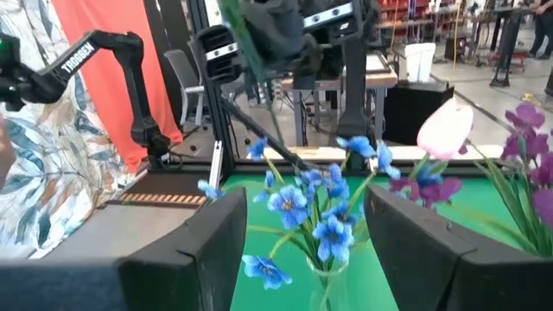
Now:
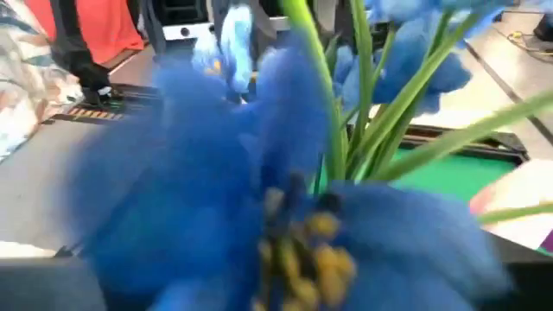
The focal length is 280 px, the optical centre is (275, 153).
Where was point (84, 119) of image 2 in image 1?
[133, 203]
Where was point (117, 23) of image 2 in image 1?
[163, 121]
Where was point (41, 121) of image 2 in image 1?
[95, 207]
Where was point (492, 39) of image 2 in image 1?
[503, 101]
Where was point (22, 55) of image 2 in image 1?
[88, 152]
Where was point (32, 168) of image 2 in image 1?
[85, 248]
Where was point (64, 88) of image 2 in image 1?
[116, 177]
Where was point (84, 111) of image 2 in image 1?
[131, 196]
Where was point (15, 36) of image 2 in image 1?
[86, 138]
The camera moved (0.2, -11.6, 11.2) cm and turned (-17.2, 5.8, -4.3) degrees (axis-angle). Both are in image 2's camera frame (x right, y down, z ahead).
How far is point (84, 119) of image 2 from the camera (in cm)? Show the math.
Same point in image 1: (133, 203)
Lens distortion: small
With the camera's turn undone = (133, 203) rotated by (17.2, -5.8, 4.3) degrees = (95, 106)
Parallax in y = 106 - 119 = -13 px
Pixels from centre = 106 - 153 = -47 px
Depth = (focal length · move down - pixels from centre · move ahead) / parallax = (280 · (-11.6) - (-47) · 11.2) / (-13) = (-3248 - (-526.4)) / (-13) = -2721.6 / (-13) = 209.4 cm
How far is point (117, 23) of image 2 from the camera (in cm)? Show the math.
Same point in image 1: (163, 121)
Lens distortion: small
With the camera's turn undone = (163, 121) rotated by (17.2, -5.8, 4.3) degrees = (123, 15)
Parallax in y = 15 - 23 = -8 px, too small to triangulate
Depth by eye ≈ 290.1 cm
